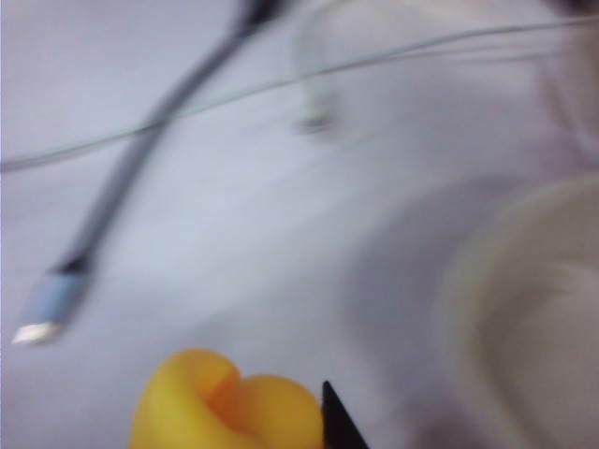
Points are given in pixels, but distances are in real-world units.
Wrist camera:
The distance separating point (48, 124) and point (239, 91) is roughly 0.095 m.
Between point (317, 314) and point (577, 28), the more distant from the lens is point (577, 28).
Point (544, 81) lies at roughly 0.233 m from the camera.
Seen from the camera, point (241, 62) lies at a depth of 0.230 m.
Point (317, 314) and point (241, 62) are 0.141 m apart.
The camera is separated from point (13, 71) by 0.222 m.
The distance from the camera to point (239, 91) is 0.223 m.
